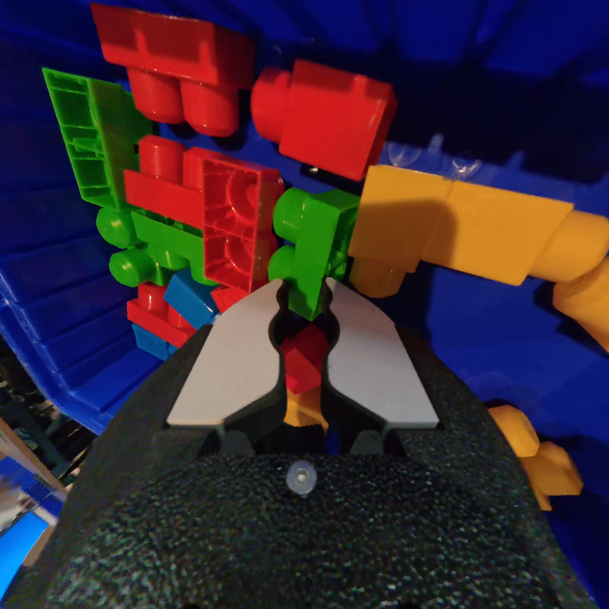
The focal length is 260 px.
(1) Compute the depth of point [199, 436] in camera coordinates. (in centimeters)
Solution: Seen from the camera, point [199, 436] lies at a depth of 5.9 cm.
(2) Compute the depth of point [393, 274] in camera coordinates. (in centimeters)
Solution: Seen from the camera, point [393, 274] lies at a depth of 12.0 cm.
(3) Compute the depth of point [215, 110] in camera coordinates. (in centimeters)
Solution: Seen from the camera, point [215, 110] lies at a depth of 12.0 cm.
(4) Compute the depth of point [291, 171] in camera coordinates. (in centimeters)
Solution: Seen from the camera, point [291, 171] lies at a depth of 14.2 cm.
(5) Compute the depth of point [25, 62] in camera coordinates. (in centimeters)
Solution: Seen from the camera, point [25, 62] lies at a depth of 12.2 cm.
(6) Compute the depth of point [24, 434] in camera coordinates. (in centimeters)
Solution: Seen from the camera, point [24, 434] lies at a depth of 156.6 cm.
